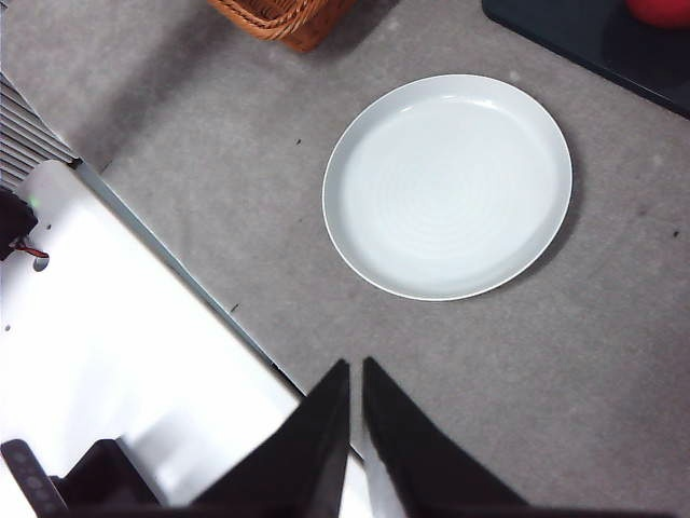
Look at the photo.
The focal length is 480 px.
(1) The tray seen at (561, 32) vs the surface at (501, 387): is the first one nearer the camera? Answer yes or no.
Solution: No
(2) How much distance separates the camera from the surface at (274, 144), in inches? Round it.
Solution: Approximately 17 in
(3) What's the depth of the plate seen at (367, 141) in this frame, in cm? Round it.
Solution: Approximately 41 cm
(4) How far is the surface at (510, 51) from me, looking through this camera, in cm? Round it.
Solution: Approximately 40 cm
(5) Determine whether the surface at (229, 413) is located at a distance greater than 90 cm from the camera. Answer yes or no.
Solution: No
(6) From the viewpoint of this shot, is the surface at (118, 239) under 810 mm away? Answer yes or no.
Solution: Yes
